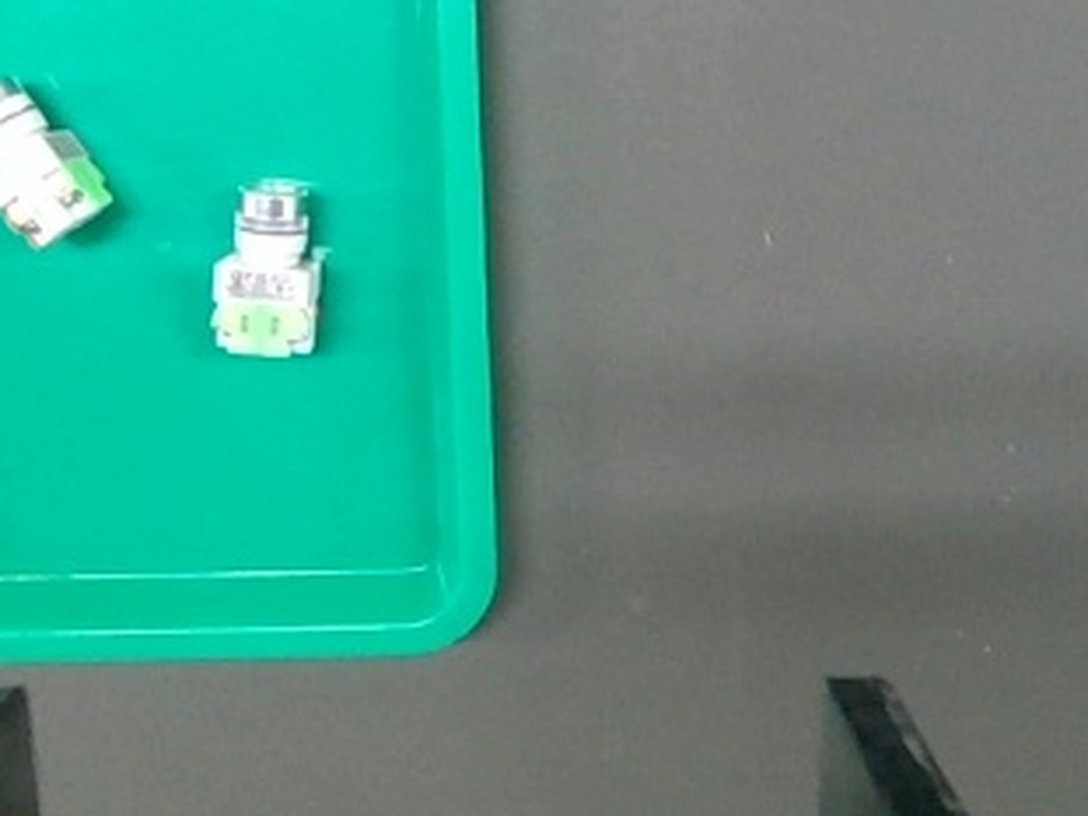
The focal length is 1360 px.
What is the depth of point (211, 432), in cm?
55.8
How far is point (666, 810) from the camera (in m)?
0.579
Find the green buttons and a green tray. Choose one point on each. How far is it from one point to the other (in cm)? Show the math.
Green buttons: at (267, 267), depth ≈ 51.9 cm
Green tray: at (155, 562), depth ≈ 56.6 cm
Offset in the image plane ≈ 13.5 cm
Depth offset = 56.6 - 51.9 = 4.7 cm
Straight-line distance = √(offset in the image plane² + depth offset²) = √(13.5² + 4.7²) = 14.3 cm
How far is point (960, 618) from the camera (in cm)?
56.1
